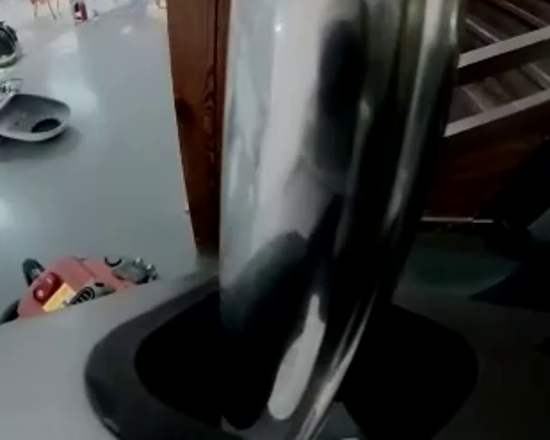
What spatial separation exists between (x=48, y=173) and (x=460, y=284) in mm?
1796

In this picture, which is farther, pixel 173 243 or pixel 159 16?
pixel 159 16

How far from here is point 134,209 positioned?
98.8 centimetres

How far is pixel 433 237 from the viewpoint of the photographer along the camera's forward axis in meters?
1.125

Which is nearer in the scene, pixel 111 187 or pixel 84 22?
pixel 111 187

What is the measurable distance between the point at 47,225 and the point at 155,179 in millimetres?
472

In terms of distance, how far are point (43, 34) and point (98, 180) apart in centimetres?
264.7

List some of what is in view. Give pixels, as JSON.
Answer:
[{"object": "chrome vacuum wand", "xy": [328, 34]}]

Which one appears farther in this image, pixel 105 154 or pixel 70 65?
pixel 70 65

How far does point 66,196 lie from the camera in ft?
3.159

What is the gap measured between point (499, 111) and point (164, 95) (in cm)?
161.7

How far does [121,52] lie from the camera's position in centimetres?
169.6

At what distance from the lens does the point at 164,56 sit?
1686 millimetres

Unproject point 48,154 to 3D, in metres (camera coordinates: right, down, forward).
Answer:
(-1.092, -0.245, 1.059)

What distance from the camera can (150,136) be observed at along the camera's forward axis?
1218mm

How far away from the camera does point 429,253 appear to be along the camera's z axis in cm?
108.4

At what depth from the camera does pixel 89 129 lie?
1189 mm

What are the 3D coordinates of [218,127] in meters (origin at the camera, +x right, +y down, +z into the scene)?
(-0.115, -0.179, 0.506)
